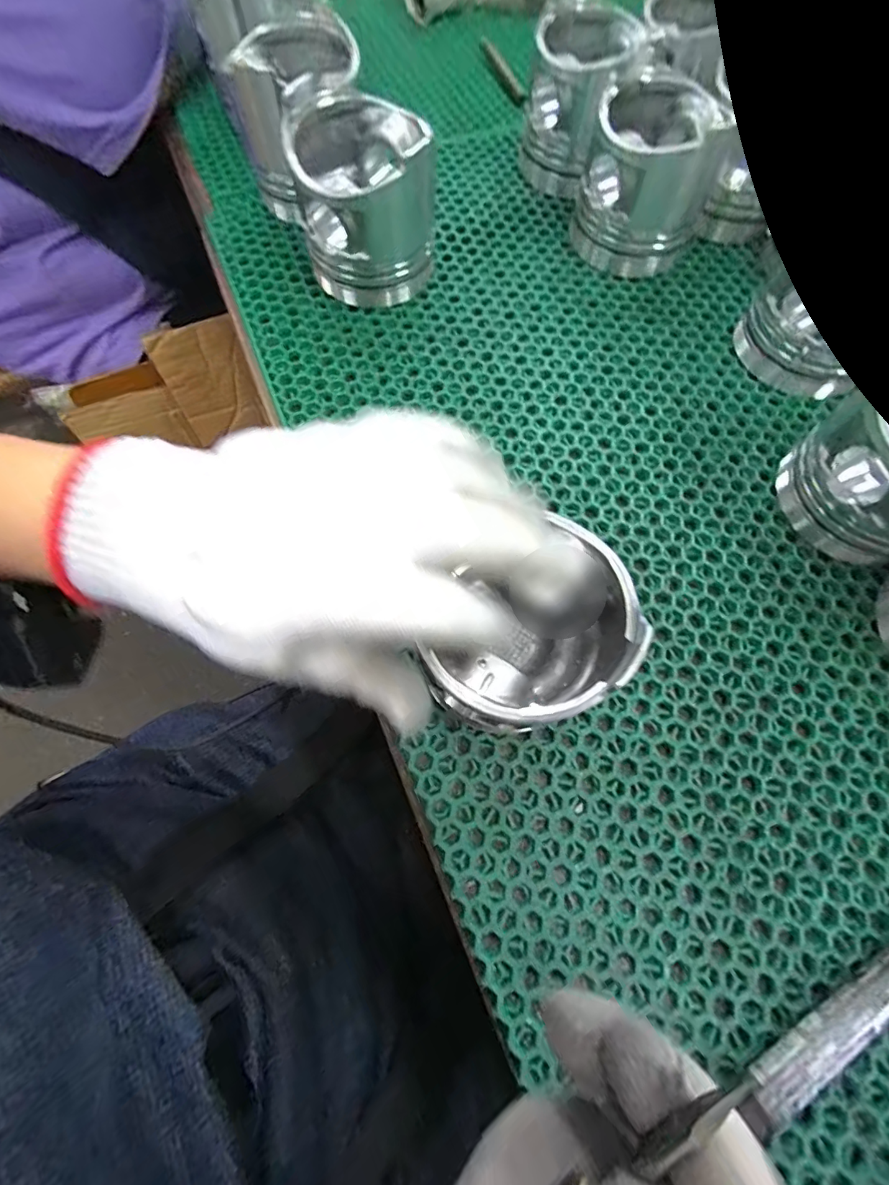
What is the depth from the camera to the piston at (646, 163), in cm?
34.2
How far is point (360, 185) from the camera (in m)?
0.281
